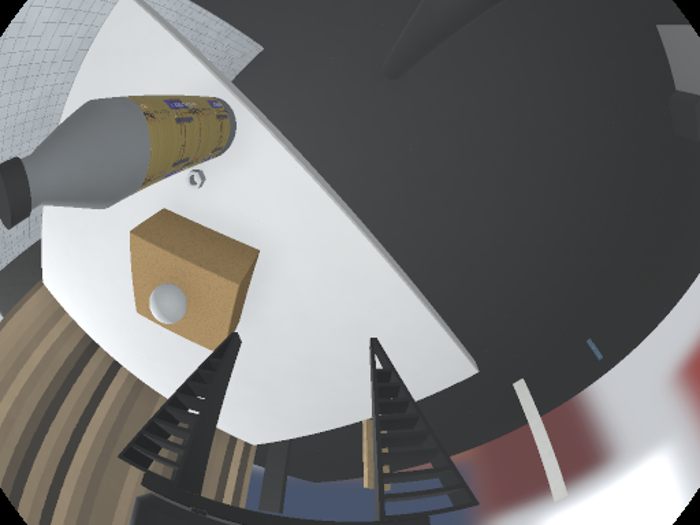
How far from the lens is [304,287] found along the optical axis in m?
0.318

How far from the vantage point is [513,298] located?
1434mm

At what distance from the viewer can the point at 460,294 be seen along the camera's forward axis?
1.410 m

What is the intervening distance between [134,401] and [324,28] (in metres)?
1.427

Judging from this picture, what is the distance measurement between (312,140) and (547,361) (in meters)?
2.681

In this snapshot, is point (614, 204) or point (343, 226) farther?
point (614, 204)

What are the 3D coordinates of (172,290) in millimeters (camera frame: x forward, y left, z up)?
(214, 176, -28)

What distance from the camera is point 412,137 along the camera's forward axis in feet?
3.222

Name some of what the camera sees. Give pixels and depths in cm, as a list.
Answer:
- bottle (115, 152): 8.3 cm
- nut (192, 178): 24.0 cm
- box (194, 271): 22.5 cm
- ball (167, 304): 20.4 cm

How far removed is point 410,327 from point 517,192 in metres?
1.139

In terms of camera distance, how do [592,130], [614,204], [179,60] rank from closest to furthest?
1. [179,60]
2. [592,130]
3. [614,204]

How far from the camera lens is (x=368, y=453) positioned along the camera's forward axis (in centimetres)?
188.5

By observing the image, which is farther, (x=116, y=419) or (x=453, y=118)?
(x=453, y=118)

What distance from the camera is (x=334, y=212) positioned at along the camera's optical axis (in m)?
0.267

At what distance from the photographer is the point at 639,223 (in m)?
1.092

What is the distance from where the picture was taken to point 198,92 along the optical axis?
0.194 m

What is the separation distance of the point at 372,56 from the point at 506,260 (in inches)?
48.68

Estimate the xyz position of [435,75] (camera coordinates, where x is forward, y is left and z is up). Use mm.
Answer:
(834, -352, 770)
